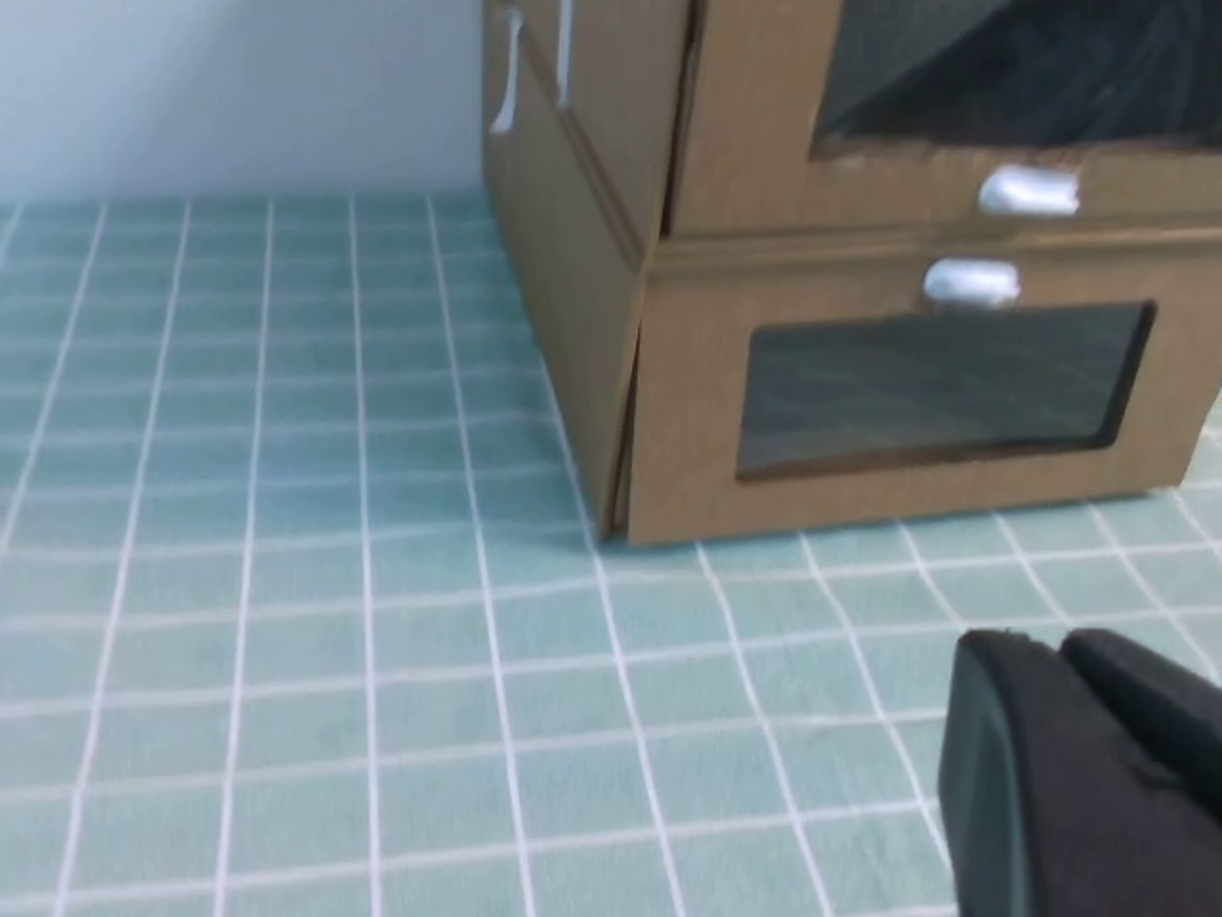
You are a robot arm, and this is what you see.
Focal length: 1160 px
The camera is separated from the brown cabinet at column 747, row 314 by 43.8 centimeters.
